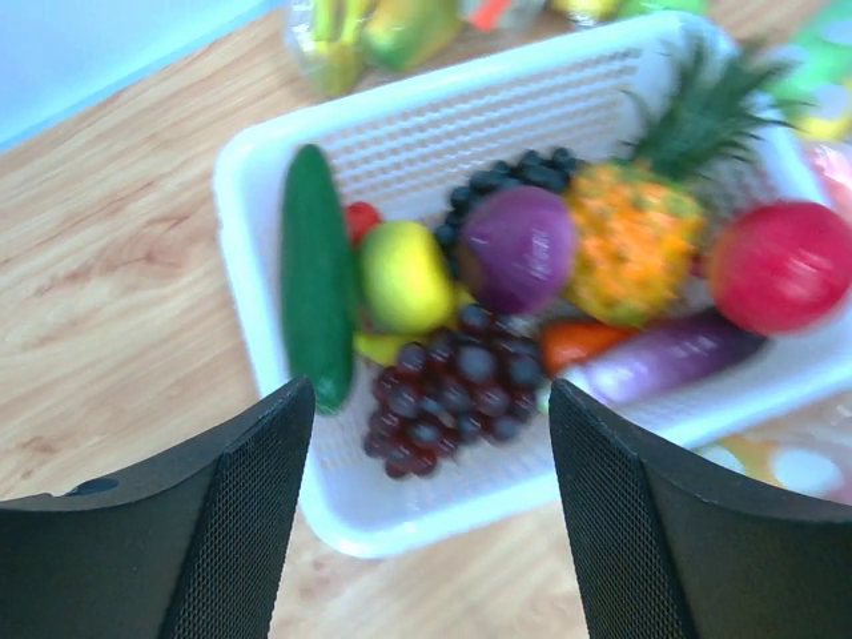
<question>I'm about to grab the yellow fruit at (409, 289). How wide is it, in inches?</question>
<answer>2.1 inches</answer>
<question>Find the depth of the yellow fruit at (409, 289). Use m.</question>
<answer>0.310 meters</answer>
